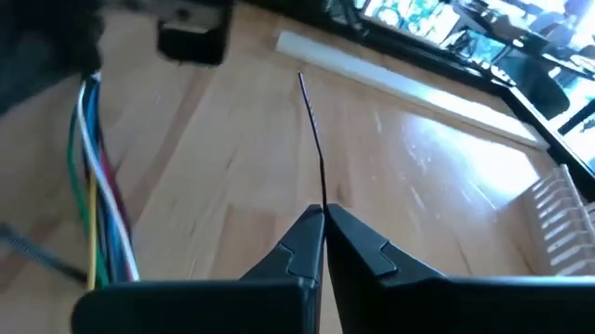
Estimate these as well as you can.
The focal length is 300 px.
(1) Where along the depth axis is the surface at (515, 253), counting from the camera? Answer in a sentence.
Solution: Measured from the camera, the surface at (515, 253) is 9.6 inches away.
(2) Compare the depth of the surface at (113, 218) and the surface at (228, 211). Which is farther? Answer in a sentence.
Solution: Of the surface at (113, 218) and the surface at (228, 211), the more distant from the viewpoint is the surface at (228, 211).
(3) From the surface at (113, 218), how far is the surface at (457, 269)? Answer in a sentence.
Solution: Going straight from the surface at (113, 218) to the surface at (457, 269) covers 8.5 inches.
